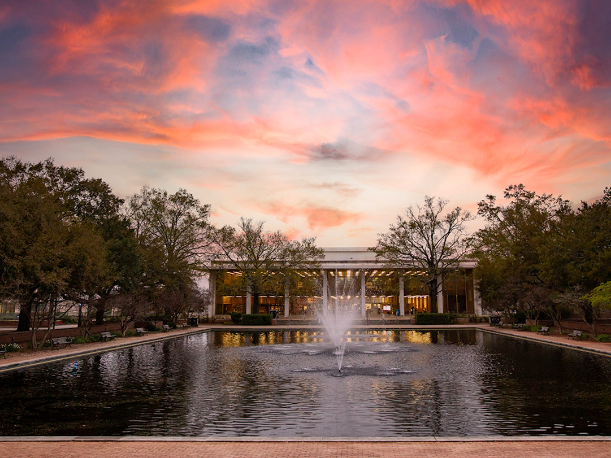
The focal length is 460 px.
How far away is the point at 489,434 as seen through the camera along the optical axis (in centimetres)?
972

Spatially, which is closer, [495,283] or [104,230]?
[104,230]

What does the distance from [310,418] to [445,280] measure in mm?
47948

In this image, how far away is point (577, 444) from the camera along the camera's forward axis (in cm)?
875

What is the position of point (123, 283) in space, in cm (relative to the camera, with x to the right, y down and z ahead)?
(-1407, 427, 3683)

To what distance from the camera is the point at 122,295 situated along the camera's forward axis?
118 ft

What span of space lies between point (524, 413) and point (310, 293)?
54.4m

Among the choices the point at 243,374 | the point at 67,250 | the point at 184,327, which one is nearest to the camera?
the point at 243,374

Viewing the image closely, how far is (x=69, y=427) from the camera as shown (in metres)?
11.1

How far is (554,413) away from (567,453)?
3761 mm

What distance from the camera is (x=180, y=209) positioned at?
1992 inches

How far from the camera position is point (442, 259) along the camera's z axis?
5474 cm

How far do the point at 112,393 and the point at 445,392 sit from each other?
34.9 ft

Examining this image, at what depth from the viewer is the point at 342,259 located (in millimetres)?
72632

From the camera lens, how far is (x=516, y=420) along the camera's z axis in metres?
10.9

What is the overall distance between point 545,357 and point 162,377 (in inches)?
723

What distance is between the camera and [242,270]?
55.1 metres

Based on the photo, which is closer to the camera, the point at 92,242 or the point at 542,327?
the point at 92,242

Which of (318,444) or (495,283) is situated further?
(495,283)

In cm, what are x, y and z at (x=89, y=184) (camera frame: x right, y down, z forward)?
(-1709, -350, 3790)

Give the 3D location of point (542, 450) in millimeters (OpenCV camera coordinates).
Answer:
(4472, 4188, 8368)

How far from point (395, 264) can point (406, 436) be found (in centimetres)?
4574

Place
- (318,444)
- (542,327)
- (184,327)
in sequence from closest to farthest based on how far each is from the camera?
(318,444), (542,327), (184,327)
